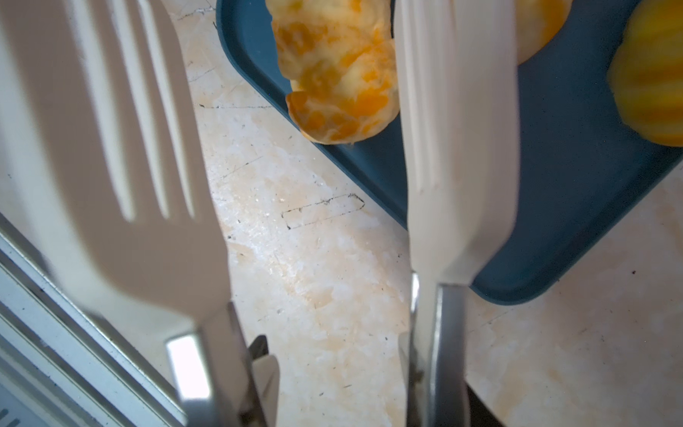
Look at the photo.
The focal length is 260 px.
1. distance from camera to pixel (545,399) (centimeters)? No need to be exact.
22 cm
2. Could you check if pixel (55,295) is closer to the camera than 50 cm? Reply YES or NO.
YES
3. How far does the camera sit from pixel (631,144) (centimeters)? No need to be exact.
17 cm
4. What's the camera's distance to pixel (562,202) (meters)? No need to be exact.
0.18 m
